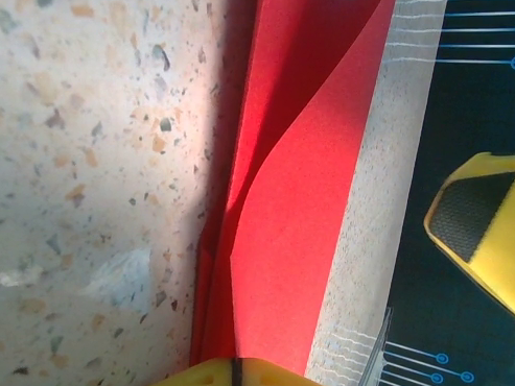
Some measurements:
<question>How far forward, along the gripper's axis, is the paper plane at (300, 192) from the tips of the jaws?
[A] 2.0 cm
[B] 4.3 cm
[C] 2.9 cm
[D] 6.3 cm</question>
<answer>B</answer>
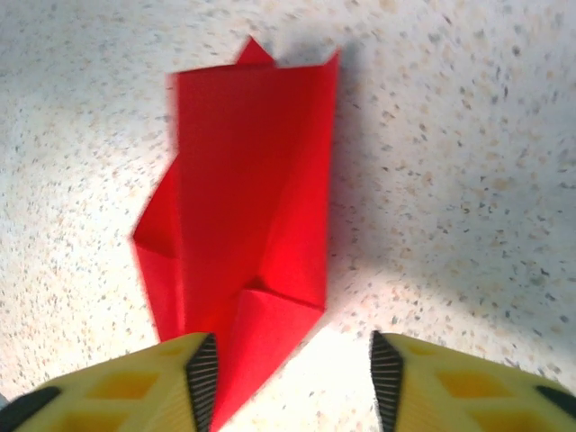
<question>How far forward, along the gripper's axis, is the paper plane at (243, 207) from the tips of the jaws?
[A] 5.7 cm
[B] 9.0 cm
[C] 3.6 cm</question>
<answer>A</answer>
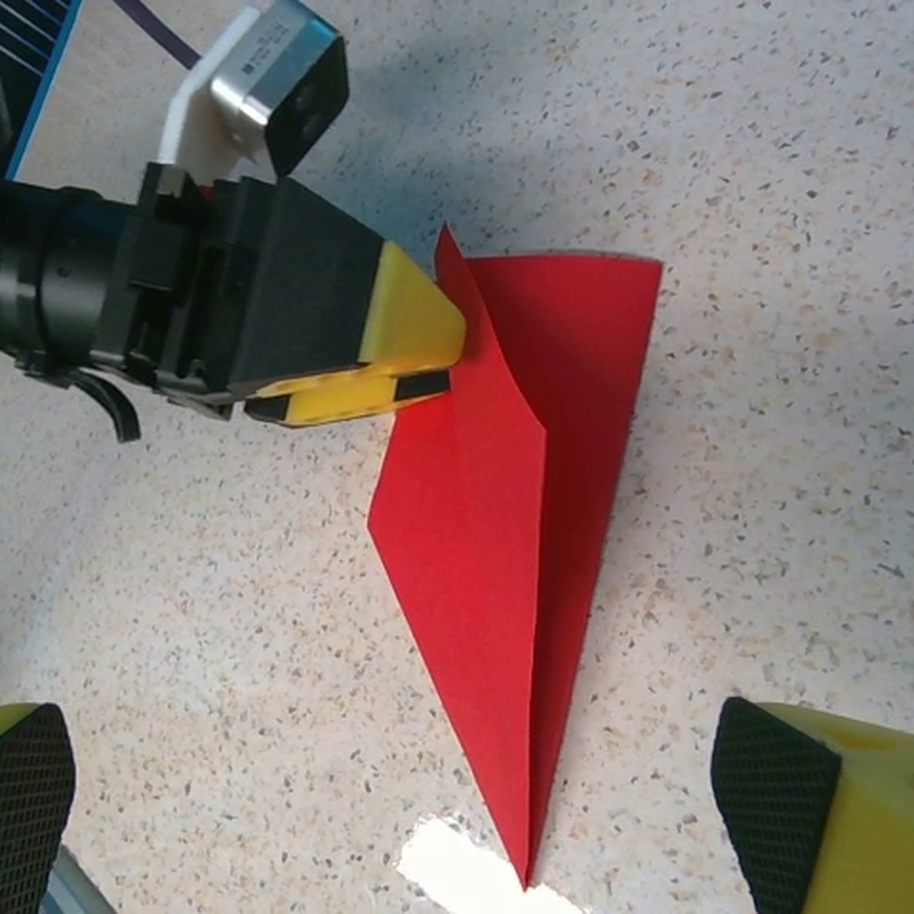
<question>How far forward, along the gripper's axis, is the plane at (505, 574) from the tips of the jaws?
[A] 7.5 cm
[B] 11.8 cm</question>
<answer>B</answer>
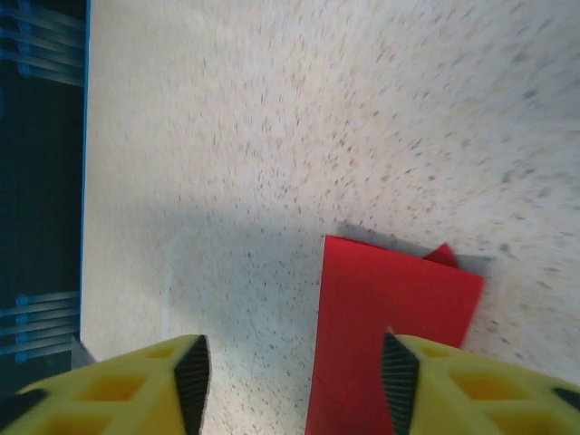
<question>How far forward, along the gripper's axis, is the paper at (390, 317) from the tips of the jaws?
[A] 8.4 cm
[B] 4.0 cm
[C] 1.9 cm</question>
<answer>A</answer>
